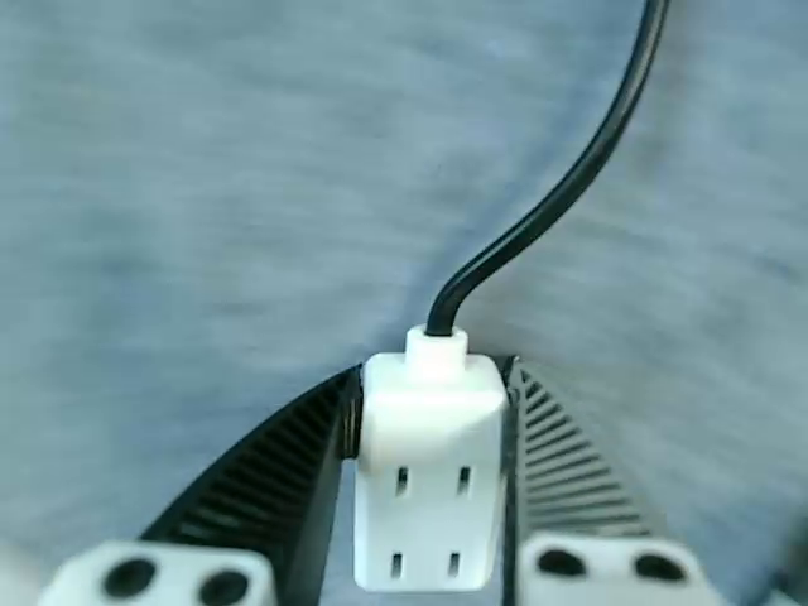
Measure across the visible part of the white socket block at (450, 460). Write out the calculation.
Physical span ~ 3.1 cm
Endpoints: (357, 457), (501, 463)
Span in the image = sqrt((501 - 357)**2 + (463 - 457)**2) = 144 px
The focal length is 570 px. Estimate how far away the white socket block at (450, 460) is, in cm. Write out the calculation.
Depth = focal length * physical span / span in the image = 570 * 3.1 / 144 = 12.3 cm
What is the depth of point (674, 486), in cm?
14.0
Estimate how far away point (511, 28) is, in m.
0.104
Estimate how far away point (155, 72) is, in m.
0.116
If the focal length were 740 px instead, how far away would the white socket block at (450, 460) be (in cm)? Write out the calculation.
Depth = focal length * physical span / span in the image = 740 * 3.1 / 144 = 15.9 cm
